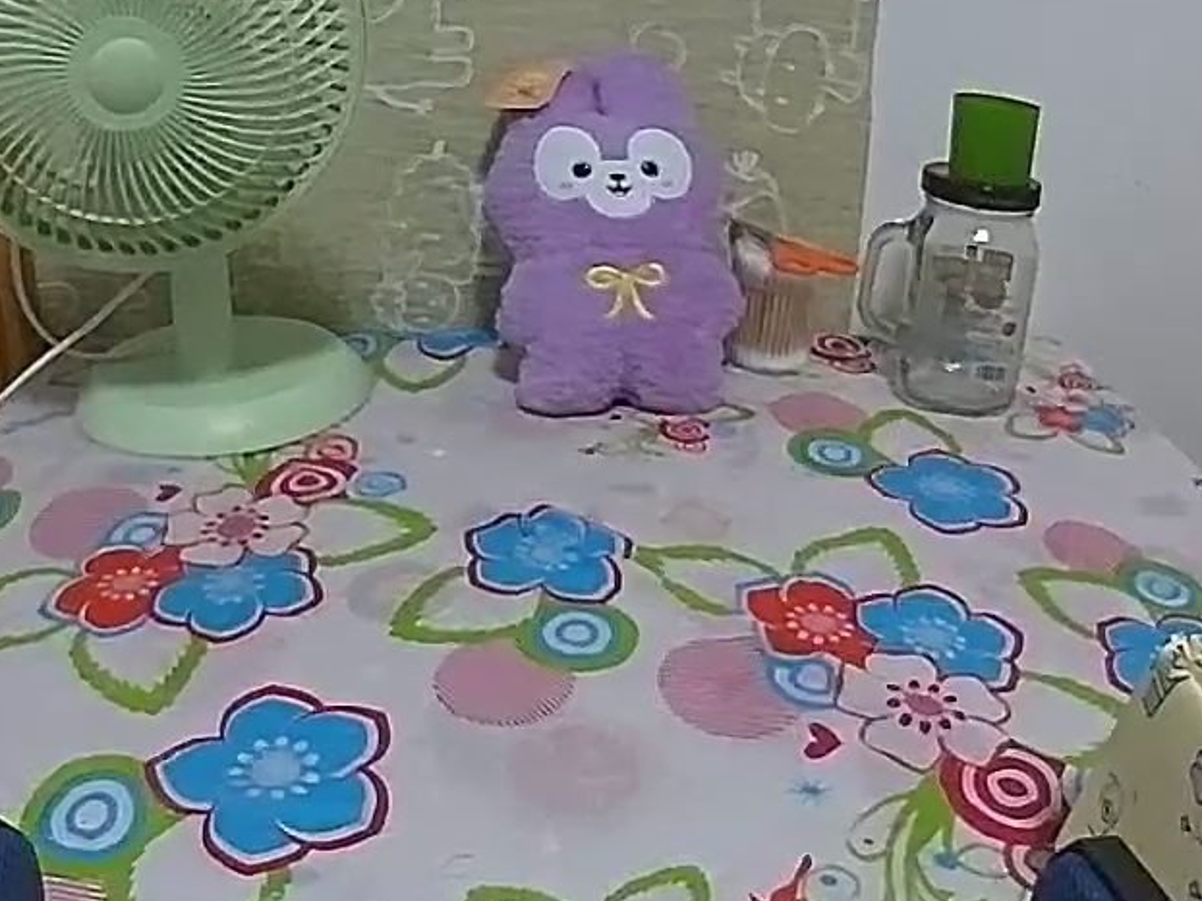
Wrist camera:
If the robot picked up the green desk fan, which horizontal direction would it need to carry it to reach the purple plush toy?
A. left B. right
B
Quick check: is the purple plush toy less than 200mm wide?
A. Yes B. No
A
